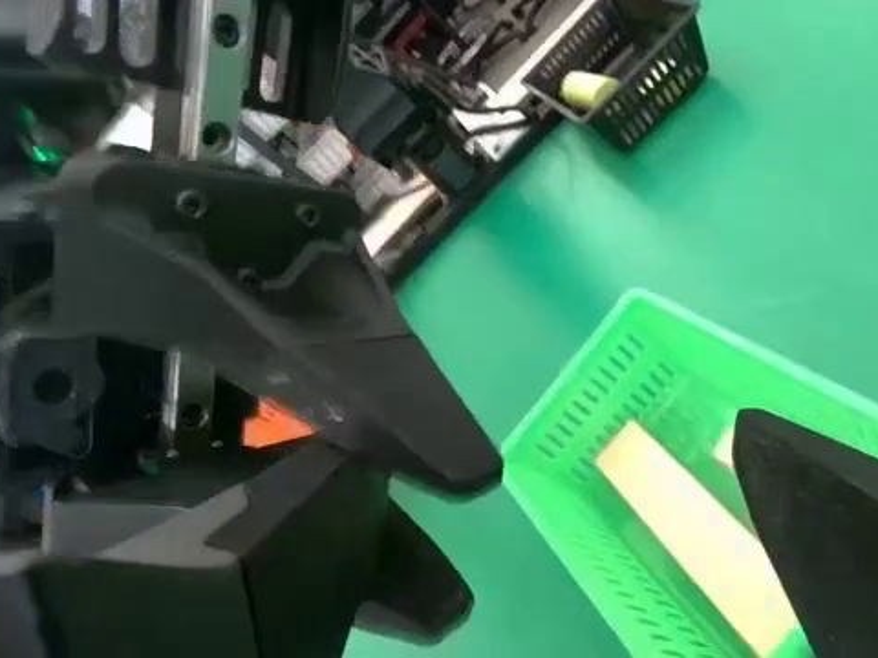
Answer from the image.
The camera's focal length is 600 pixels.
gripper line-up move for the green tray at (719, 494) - Right 83 mm; down 100 mm
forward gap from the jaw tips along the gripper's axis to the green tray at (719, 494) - 120 mm
